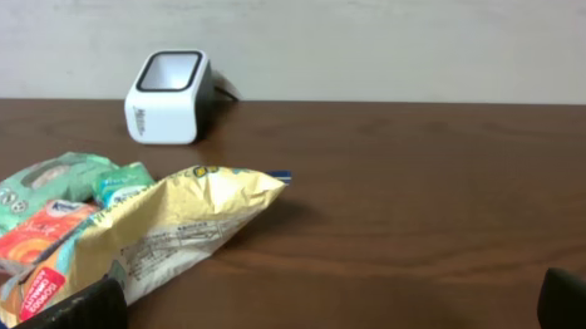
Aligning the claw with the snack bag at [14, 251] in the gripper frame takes 0.24 metres to the left and 0.12 metres down.
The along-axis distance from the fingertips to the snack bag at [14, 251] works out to 0.18 metres.
